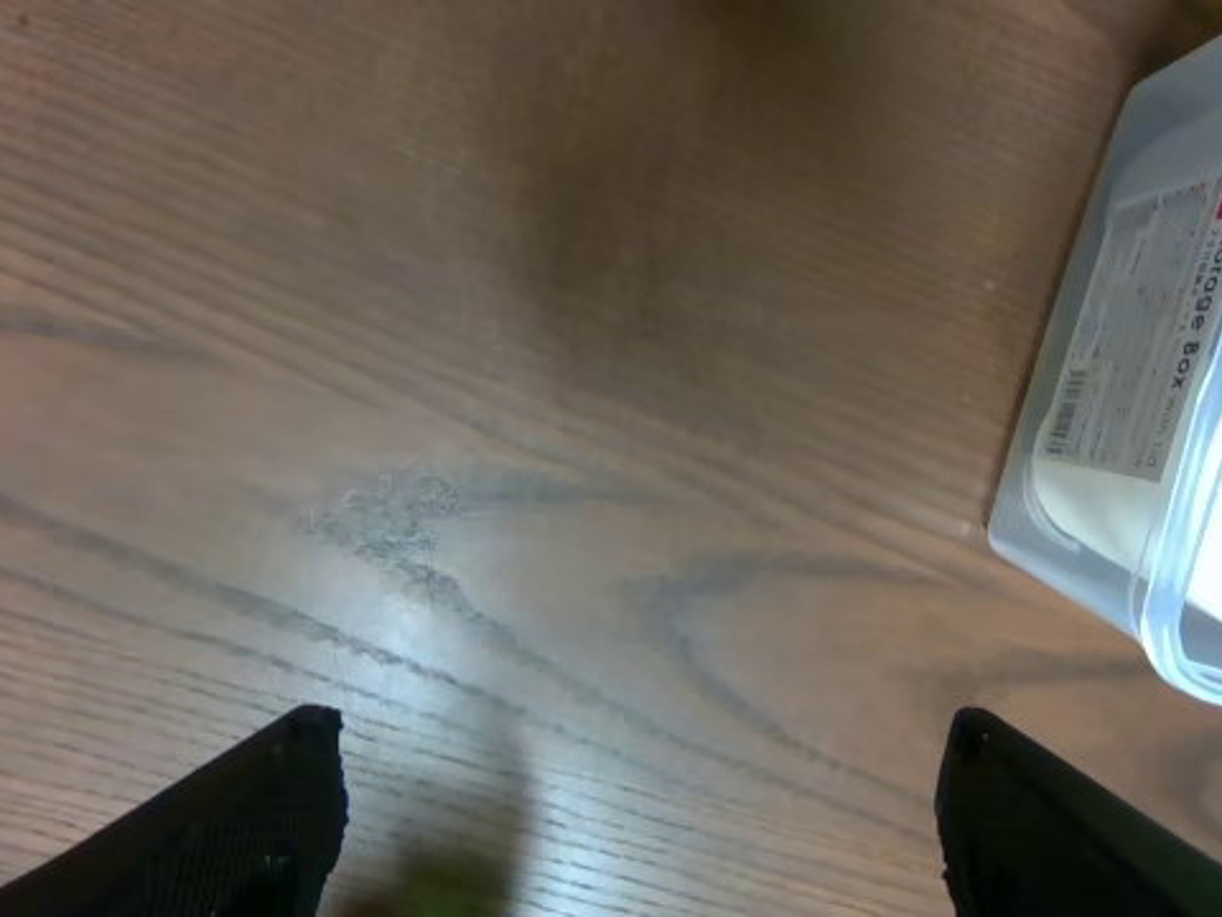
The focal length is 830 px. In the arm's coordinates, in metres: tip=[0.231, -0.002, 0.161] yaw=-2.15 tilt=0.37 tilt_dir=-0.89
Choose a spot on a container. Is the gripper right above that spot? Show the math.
Container: pixel (1179, 268)
Spot straight below the gripper: (572, 511)
Error right in the picture ≈ 0.146 m
Error up in the picture ≈ 0.071 m
Picture right, in the arm's axes = (cos(yaw), sin(yaw)) = (cos(-2.15), sin(-2.15)) = (-0.547, -0.837)
Picture up, in the arm's axes = (-sin(yaw), cos(yaw)) = (0.837, -0.547)
Move = error right · picture right + error up · picture up = 0.146 · (-0.547, -0.837) + 0.071 · (0.837, -0.547) = (-0.020, -0.161) m
Goal = tip + move = (0.231, -0.002) + (-0.020, -0.161) = (0.211, -0.163) m
Distance to move = √((-0.020)² + (-0.161)²) = 0.162 m
Lined up (within 0.02 m)? 0.162 ≥ 0.02, so no
